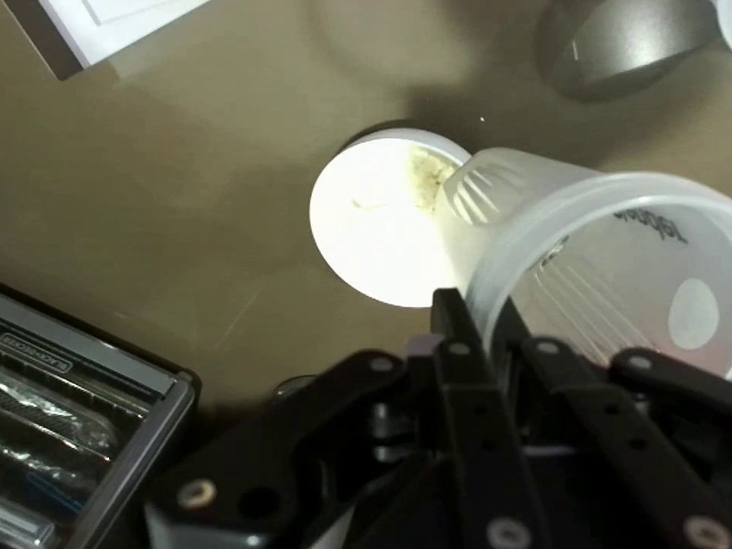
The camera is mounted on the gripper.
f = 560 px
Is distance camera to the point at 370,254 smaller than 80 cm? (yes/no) Yes
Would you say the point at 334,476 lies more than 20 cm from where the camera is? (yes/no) No
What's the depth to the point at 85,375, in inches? 29.3 in
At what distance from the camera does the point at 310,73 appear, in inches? 19.1 in
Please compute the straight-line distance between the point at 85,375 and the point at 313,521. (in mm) 745 mm
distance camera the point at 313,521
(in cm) 9.9 cm
